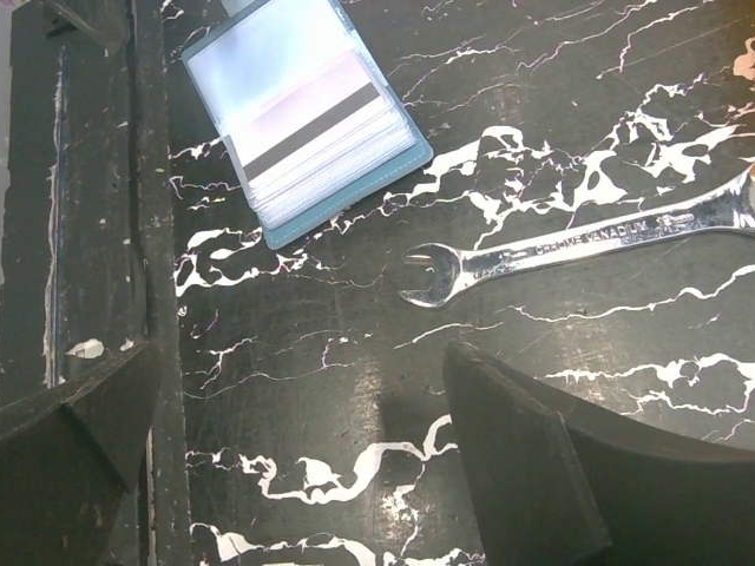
[request] how much do we shift the wrist sideways to center the fingers on the wrench
(A) 18.7 centimeters right
(B) 18.7 centimeters left
[reply] (A) 18.7 centimeters right
[request] Looking down the gripper's axis, how far ahead of the tips is the wrench?
(A) 4.2 centimeters
(B) 8.0 centimeters
[reply] (B) 8.0 centimeters
